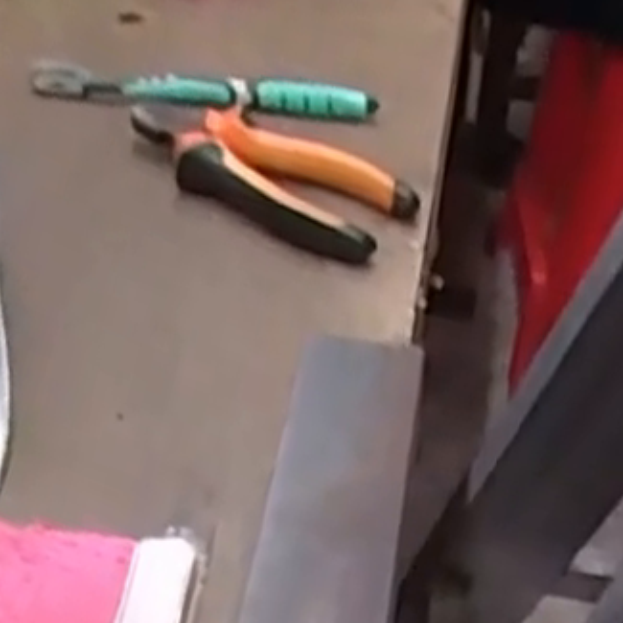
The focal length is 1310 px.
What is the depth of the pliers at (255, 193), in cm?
63.6
